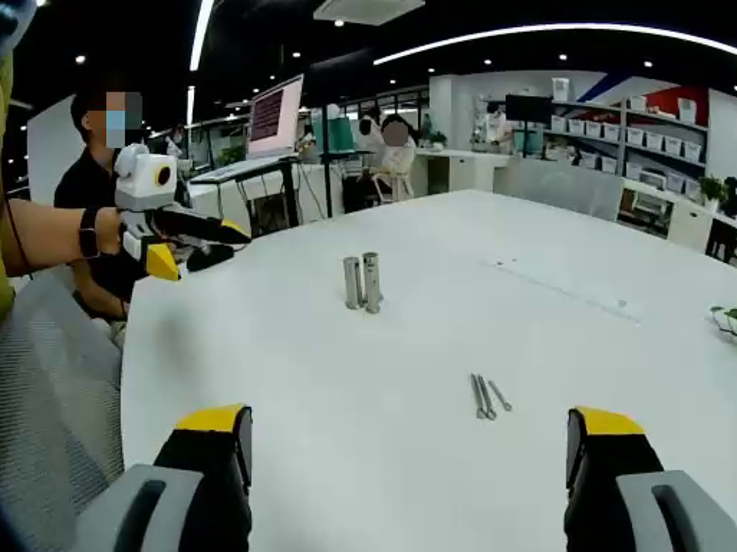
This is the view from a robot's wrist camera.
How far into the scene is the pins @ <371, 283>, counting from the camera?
36.6 cm
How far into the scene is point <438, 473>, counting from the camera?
17.7 cm
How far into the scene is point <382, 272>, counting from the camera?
48.4 cm
